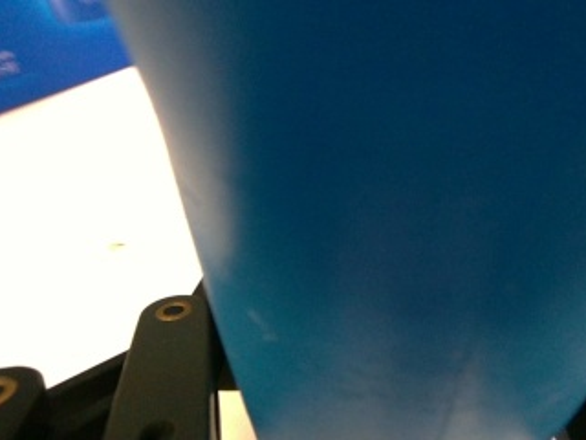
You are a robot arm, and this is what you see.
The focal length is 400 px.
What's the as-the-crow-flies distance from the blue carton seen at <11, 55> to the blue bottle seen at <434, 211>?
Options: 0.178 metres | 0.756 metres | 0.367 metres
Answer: 0.367 metres
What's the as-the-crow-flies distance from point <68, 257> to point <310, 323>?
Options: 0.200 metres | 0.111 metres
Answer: 0.200 metres
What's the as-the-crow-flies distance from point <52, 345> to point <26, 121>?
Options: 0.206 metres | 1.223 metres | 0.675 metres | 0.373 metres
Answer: 0.206 metres
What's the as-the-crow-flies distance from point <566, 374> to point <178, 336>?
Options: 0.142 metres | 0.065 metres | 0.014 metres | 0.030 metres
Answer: 0.065 metres
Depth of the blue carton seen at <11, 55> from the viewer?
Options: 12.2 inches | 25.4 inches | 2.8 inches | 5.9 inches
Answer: 12.2 inches
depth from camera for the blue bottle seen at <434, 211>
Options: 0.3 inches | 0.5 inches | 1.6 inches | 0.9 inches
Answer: 1.6 inches
